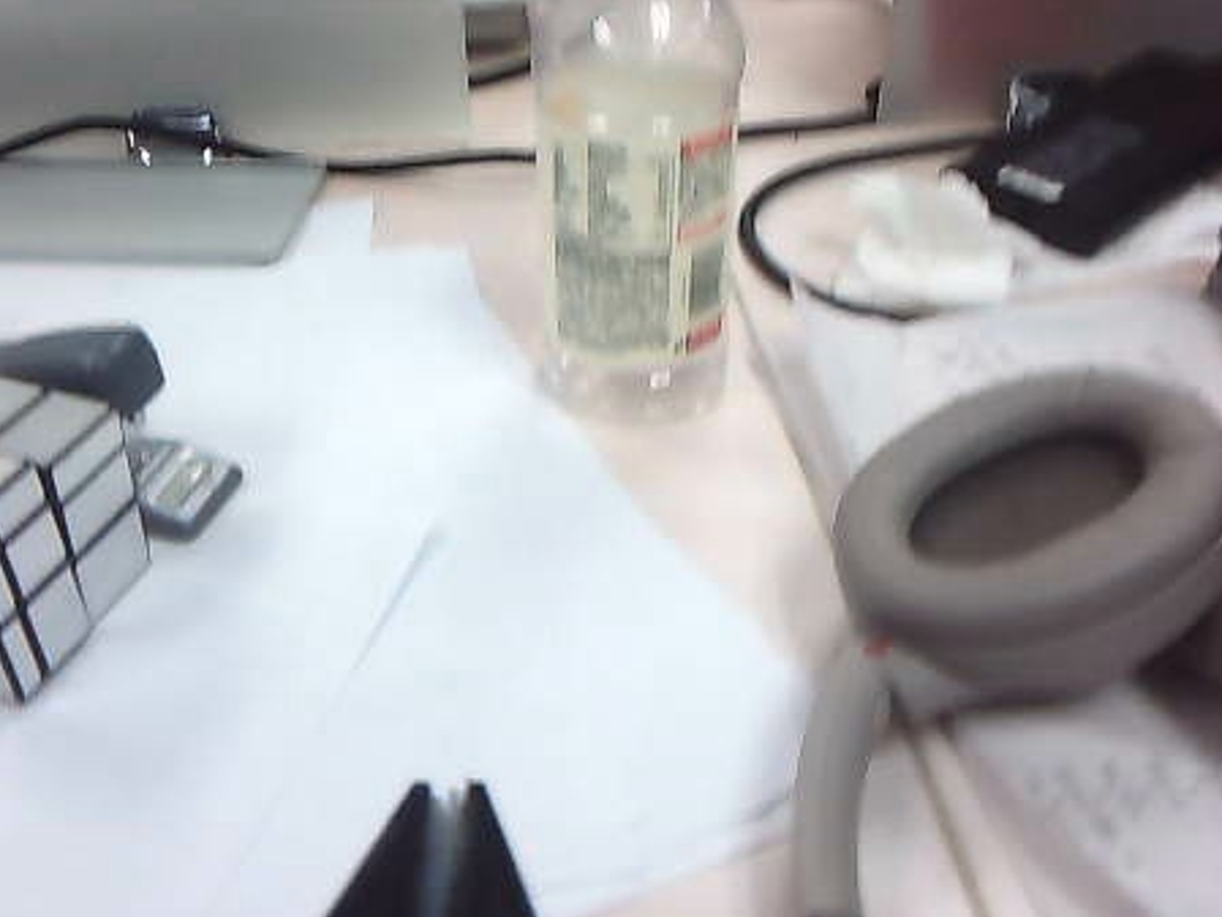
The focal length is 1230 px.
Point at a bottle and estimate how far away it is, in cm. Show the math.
Location: (638, 69)
Endpoints: (540, 87), (736, 87)
Span in pixels = 736 - 540 = 196 px
Physical span ≈ 5.8 cm
Depth = focal length × physical span / span in pixels = 1230 × 5.8 / 196 = 36.4 cm
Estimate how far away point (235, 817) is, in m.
0.286
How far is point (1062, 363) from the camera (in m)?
0.437
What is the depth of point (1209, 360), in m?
0.439
